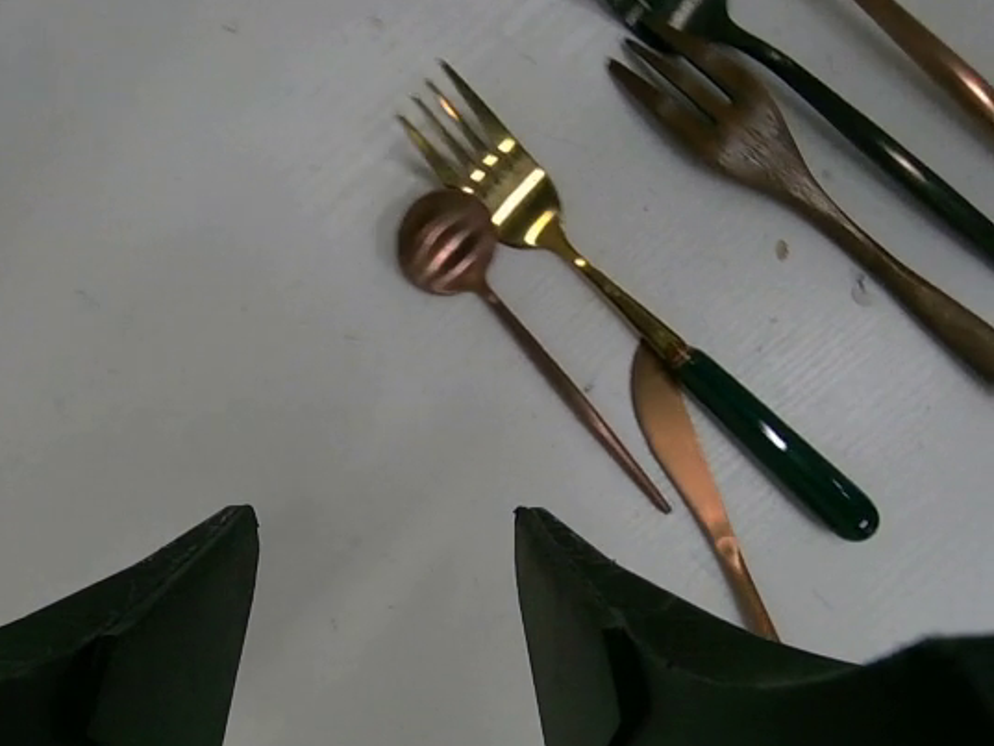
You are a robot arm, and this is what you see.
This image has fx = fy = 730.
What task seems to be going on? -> A gripper seems to be picking up or sorting cutlery on a white surface.
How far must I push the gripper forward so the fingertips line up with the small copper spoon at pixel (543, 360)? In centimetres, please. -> 7.6
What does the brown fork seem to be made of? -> Wood
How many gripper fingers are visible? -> Two
